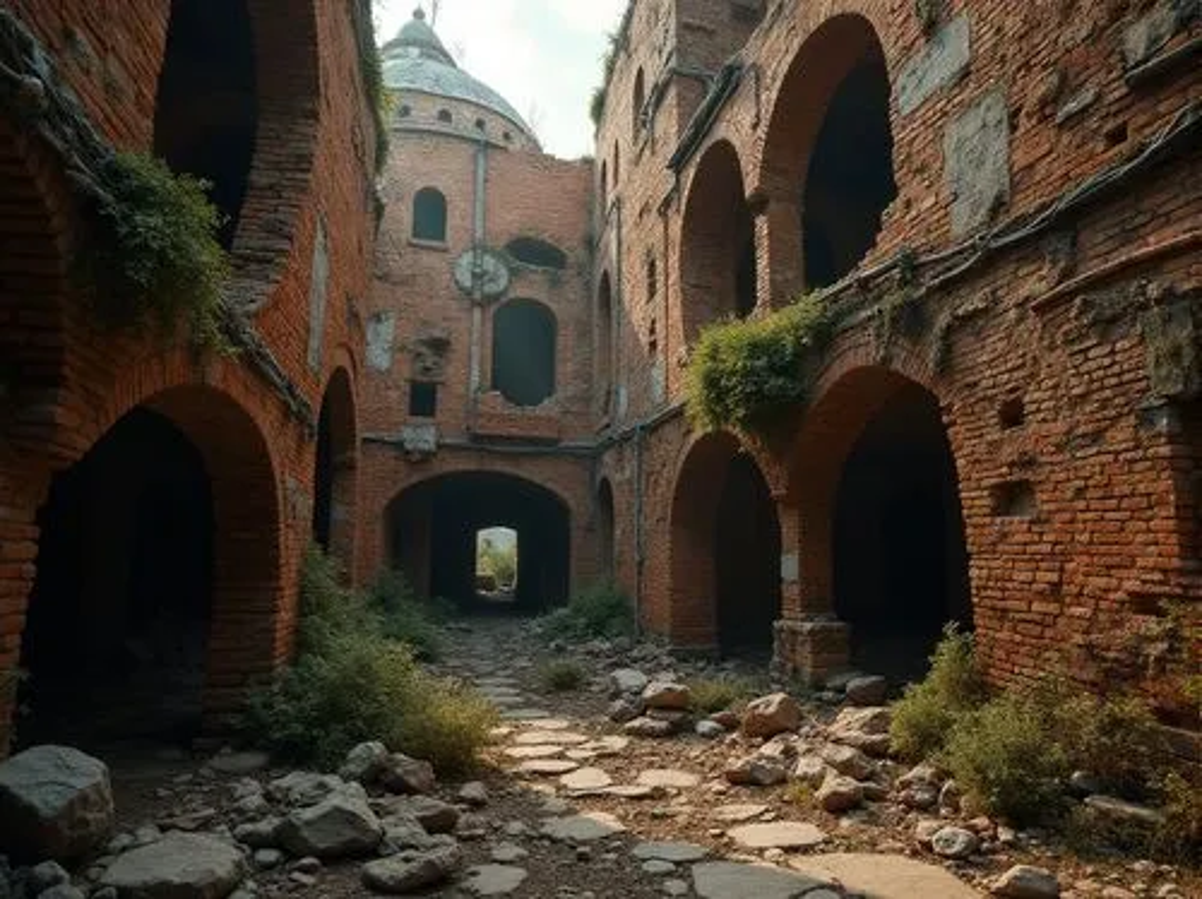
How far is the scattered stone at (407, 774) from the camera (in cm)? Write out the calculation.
Opposite edges: (379, 778), (436, 778)
True span ≈ 36.4 cm
Span in pixels = 436 - 379 = 57 px
Focal length ≈ 780 px
Depth = focal length * true span / span in pixels = 780 * 36.4 / 57 = 498.1 cm
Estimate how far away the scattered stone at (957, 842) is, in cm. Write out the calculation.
Opposite edges: (929, 842), (979, 842)
True span ≈ 25.8 cm
Span in pixels = 979 - 929 = 50 px
Depth = focal length * true span / span in pixels = 780 * 25.8 / 50 = 402.5 cm
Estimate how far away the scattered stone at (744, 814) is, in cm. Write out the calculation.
Opposite edges: (713, 816), (769, 809)
True span ≈ 35.3 cm
Span in pixels = sqrt((769 - 713)^2 + (816 - 809)^2) = 56 px
Depth = focal length * true span / span in pixels = 780 * 35.3 / 56 = 491.7 cm
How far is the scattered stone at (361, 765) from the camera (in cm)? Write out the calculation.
Opposite edges: (378, 741), (353, 781)
True span ≈ 30.7 cm
Span in pixels = sqrt((378 - 353)^2 + (781 - 741)^2) = 47 px
Depth = focal length * true span / span in pixels = 780 * 30.7 / 47 = 509.5 cm
